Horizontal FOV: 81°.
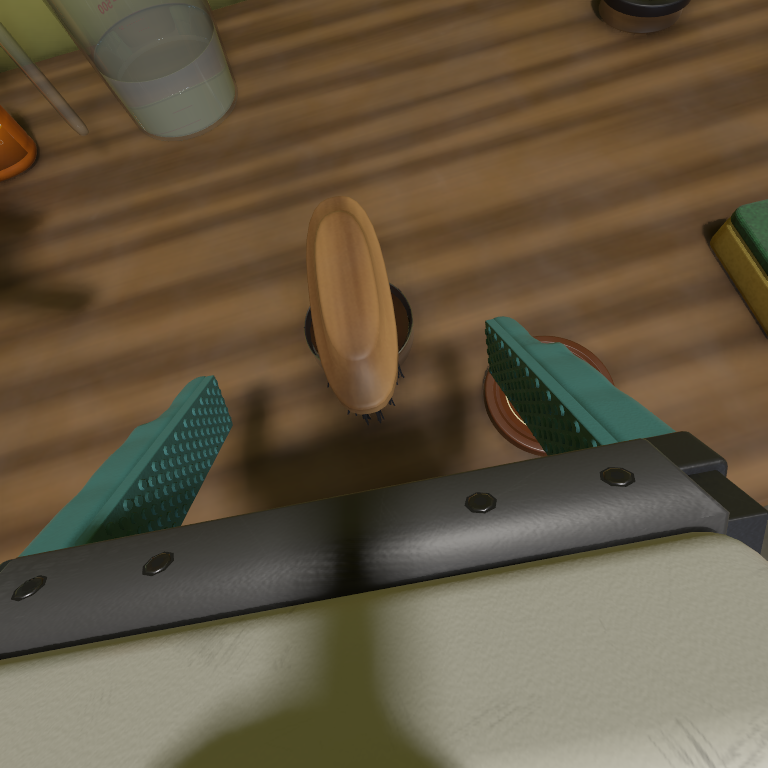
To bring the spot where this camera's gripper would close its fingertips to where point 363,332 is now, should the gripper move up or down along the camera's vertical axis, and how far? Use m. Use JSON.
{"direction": "up", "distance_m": 0.023}

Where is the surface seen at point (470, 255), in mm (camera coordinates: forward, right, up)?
(330, 64, 94)

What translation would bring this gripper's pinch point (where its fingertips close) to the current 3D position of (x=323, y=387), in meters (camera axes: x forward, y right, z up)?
(0.116, -0.028, -0.006)

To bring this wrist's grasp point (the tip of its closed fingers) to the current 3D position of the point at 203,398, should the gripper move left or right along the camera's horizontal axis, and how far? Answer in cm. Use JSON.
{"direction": "left", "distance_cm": 5.4}

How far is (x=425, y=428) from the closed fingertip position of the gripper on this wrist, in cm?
11.0

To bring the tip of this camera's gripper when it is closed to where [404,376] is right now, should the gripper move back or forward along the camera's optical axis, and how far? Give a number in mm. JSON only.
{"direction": "forward", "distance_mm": 113}

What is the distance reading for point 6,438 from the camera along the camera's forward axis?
12.18 inches

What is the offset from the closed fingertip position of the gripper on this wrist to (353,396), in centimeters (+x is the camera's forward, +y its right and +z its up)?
(5.1, -0.4, -1.1)

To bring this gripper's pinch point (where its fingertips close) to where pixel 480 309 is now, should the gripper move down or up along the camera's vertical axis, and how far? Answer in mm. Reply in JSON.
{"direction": "up", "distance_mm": 48}

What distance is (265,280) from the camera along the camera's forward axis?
1.114ft

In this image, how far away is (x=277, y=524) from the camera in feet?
0.237

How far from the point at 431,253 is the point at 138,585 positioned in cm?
30.5

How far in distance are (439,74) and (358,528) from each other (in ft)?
1.509

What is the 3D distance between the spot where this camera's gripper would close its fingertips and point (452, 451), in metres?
0.115

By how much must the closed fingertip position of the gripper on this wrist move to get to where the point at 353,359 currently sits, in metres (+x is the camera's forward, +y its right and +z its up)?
(0.050, -0.004, 0.009)

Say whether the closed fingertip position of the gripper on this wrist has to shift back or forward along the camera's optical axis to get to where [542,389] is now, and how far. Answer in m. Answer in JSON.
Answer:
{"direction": "back", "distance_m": 0.061}

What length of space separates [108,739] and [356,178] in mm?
384

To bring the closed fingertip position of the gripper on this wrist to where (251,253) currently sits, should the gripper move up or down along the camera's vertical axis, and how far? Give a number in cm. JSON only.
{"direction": "up", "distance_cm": 9.8}

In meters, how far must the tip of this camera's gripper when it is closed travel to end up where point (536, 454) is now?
0.141

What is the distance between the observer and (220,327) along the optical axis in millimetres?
327
